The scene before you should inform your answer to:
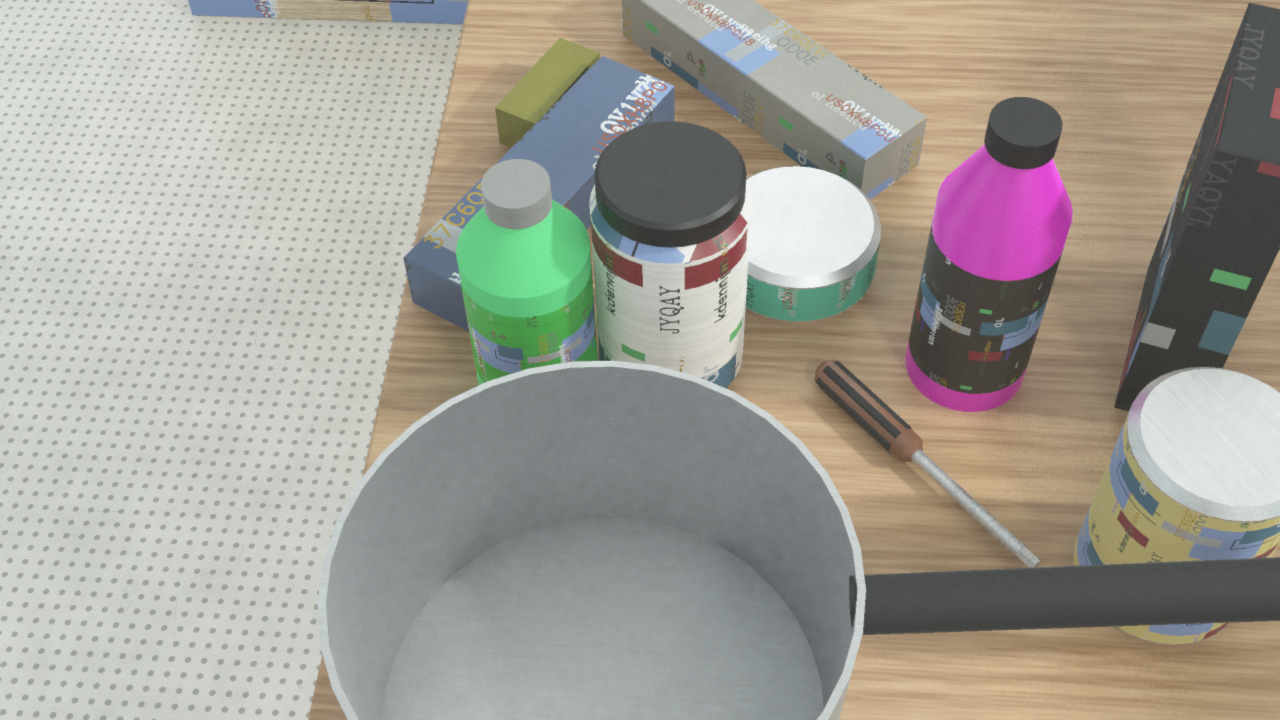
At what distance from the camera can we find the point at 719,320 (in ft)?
2.24

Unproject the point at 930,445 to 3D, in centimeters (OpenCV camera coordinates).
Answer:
(14.0, 4.1, 71.7)

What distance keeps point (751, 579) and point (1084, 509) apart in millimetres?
162

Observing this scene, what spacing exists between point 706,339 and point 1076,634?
0.689 ft

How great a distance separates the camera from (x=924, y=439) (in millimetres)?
719

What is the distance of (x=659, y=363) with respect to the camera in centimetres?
69.8

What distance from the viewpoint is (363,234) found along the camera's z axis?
70.01 inches

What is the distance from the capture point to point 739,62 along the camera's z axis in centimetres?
83.2

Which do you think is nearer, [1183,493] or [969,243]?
[1183,493]

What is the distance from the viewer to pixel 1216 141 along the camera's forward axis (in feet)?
1.97

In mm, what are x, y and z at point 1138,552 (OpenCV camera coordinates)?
(204, 79, 607)

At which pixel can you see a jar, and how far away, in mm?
(671, 250), 641 mm

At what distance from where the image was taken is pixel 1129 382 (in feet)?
2.33

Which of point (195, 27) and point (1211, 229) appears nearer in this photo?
point (1211, 229)

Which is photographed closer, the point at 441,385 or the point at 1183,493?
the point at 1183,493

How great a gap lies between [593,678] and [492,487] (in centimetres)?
9.3

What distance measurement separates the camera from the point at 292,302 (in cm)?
171.5

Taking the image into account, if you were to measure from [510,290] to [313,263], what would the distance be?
114.7 centimetres

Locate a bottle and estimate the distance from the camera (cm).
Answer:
(990, 262), 64.3 cm
